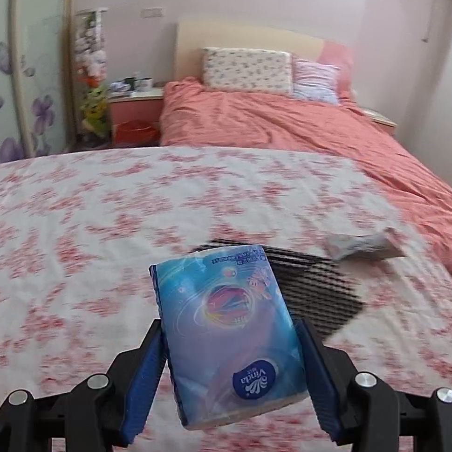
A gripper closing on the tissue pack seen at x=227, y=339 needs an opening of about 5.2 cm.
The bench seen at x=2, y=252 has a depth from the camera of 23.0 cm.
